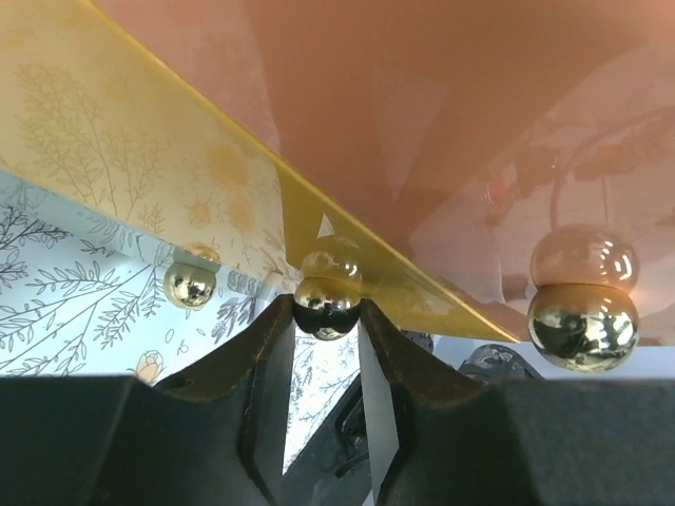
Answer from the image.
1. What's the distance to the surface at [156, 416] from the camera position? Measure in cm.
about 3.9cm
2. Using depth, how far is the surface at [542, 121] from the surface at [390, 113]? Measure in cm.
about 2.1cm
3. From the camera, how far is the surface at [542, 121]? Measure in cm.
about 5.5cm
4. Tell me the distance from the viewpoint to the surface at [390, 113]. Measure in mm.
about 60mm
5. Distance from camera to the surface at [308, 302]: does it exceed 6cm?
yes
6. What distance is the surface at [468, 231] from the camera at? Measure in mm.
about 86mm
